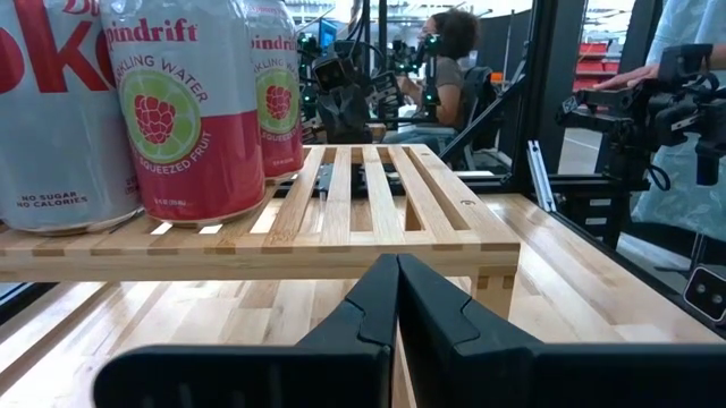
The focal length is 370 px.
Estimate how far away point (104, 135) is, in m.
0.178
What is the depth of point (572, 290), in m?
0.437
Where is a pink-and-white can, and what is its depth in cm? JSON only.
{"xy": [187, 113], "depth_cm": 16.8}
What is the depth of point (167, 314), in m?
0.395
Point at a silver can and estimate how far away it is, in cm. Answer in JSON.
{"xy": [51, 113], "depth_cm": 16.1}
